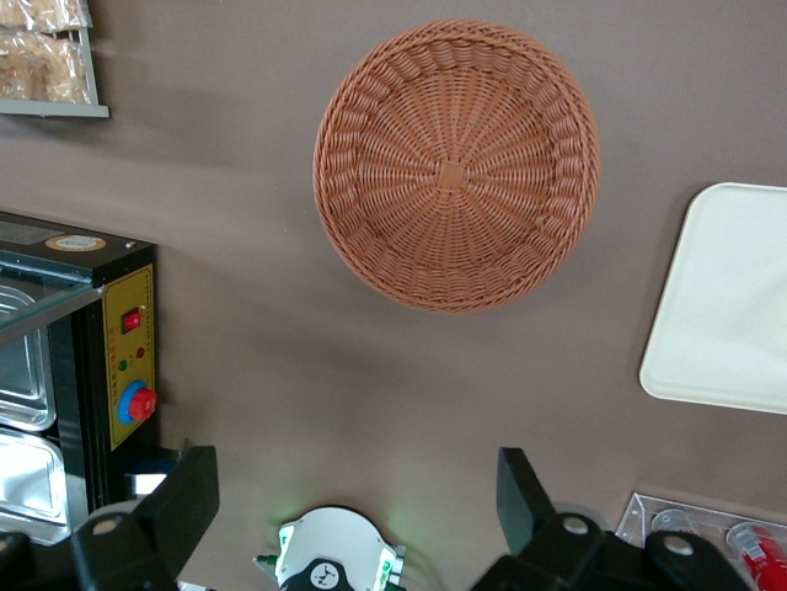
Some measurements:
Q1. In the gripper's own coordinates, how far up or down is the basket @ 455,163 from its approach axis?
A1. up by 0.143 m

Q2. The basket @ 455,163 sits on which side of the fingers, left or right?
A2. right

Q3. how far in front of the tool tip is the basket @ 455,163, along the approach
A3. 0.394 m

